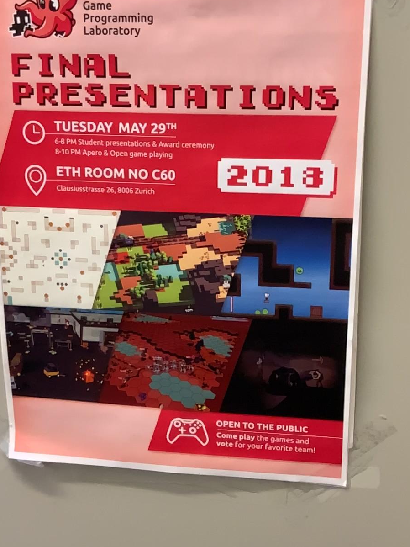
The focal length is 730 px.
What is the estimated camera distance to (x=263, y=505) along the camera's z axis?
633 mm

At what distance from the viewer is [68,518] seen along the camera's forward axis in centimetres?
68

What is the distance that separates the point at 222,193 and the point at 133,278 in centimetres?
10

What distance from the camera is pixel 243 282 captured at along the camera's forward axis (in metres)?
0.58

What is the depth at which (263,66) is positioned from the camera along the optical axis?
0.54 metres

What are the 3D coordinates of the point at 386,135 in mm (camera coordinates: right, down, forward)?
(136, -104, 543)

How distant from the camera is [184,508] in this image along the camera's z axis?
0.65 metres

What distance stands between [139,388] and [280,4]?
0.33 m

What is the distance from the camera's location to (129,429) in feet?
2.09

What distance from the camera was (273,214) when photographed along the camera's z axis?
1.85ft

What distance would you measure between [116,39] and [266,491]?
391mm

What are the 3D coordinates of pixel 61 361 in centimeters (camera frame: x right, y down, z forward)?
(-12, 7, 63)

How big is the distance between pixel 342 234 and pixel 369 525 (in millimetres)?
252

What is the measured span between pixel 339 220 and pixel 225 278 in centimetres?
10

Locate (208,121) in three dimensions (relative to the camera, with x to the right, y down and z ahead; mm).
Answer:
(3, -116, 560)

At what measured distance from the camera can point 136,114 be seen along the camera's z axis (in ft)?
1.87

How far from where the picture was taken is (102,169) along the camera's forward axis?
1.92ft
